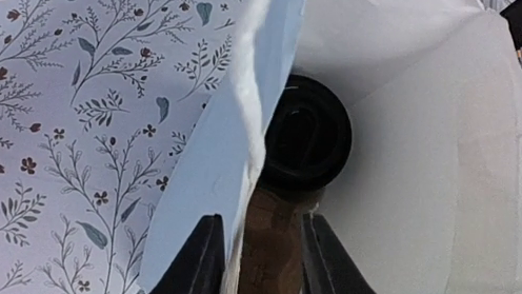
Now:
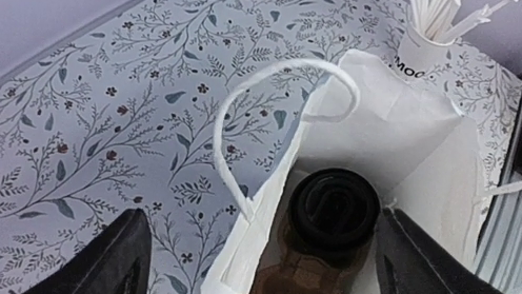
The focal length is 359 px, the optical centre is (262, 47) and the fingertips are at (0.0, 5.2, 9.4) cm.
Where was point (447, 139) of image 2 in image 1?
[459, 40]
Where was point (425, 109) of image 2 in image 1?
out of view
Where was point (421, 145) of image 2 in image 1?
[420, 48]
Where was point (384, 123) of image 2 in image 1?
[371, 9]
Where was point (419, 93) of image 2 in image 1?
out of view
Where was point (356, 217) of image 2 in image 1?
[324, 143]
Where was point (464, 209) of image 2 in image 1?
[504, 142]
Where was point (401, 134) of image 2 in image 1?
[393, 28]
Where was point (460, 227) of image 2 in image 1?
[504, 170]
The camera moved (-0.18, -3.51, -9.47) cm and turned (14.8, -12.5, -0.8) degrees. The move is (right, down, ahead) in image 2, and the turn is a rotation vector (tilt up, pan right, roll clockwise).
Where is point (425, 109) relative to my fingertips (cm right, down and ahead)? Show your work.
Match in image 1: out of view, so can't triangulate
Estimated depth ≈ 25.8 cm
Right of the camera ≈ 12.8 cm
Down from the camera ≈ 4.8 cm
Offset = (right, down, depth) - fingertips = (12.8, 4.8, 25.8) - (0.0, 5.2, 9.4) = (12.8, -0.4, 16.4) cm
Would closing now pinch that exact spot? no
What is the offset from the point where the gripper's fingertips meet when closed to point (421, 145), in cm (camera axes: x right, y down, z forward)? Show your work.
Match in image 1: (420, 48)
Lens distortion: too large to triangulate
Estimated depth ≈ 28.5 cm
Right of the camera ≈ 13.9 cm
Down from the camera ≈ 8.6 cm
Offset = (right, down, depth) - fingertips = (13.9, 8.6, 28.5) - (0.0, 5.2, 9.4) = (13.9, 3.4, 19.1) cm
Would closing now pinch that exact spot? no
